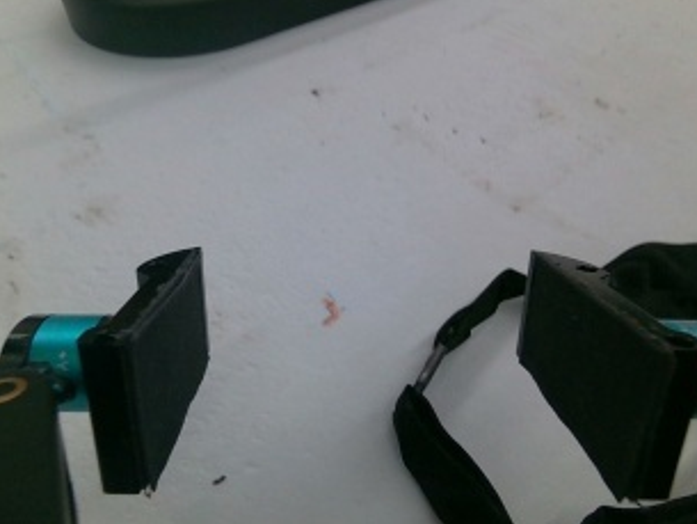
<question>Estimate how far from the lens the spot at <419, 26> is. (in cm)</question>
<answer>approx. 31.3 cm</answer>
<question>How far are the spot at <551, 136> and the spot at <222, 275> from each other in cm?</question>
<answer>approx. 16.9 cm</answer>
<question>Estimate the camera's range to the spot at <222, 275>. (in cm)</question>
<answer>approx. 17.9 cm</answer>
<question>Let me check the distance from the spot at <330, 472> to the spot at <677, 225>. (in cm)</question>
<answer>approx. 17.0 cm</answer>
<question>What's the distance from my viewpoint to the spot at <551, 136> in cm?</question>
<answer>approx. 24.2 cm</answer>
